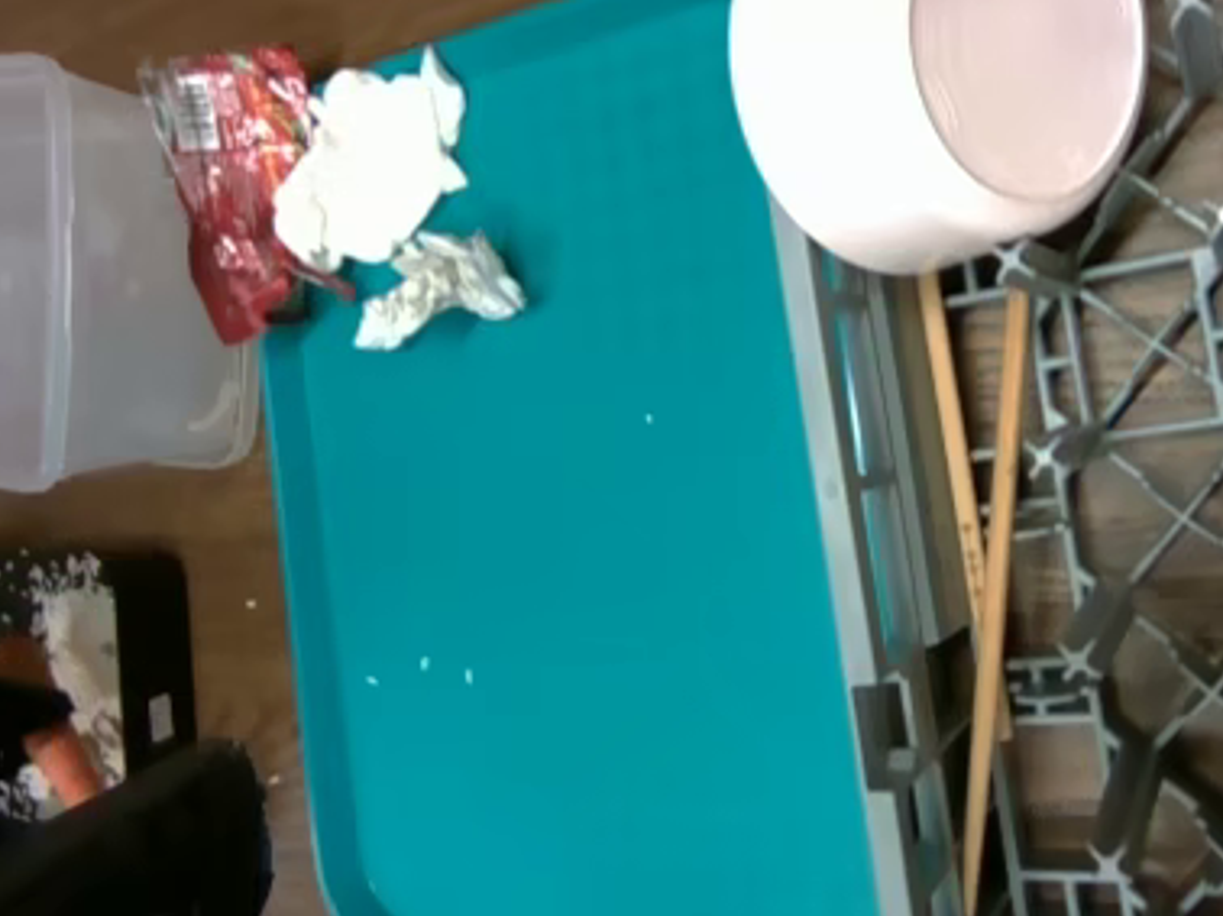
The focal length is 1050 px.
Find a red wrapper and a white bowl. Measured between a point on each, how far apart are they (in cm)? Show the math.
Red wrapper: pixel (228, 98), depth ≈ 47.4 cm
White bowl: pixel (939, 1), depth ≈ 24.2 cm
Gap in the image plane ≈ 28.7 cm
Depth gap = 47.4 - 24.2 = 23.2 cm
Straight-line distance = √(gap in the image plane² + depth gap²) = √(28.7² + 23.2²) = 36.9 cm
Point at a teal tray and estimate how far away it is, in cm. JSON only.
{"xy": [580, 742], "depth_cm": 44.4}
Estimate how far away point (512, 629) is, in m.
0.458
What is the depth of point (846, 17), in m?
0.245
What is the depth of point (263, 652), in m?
0.534
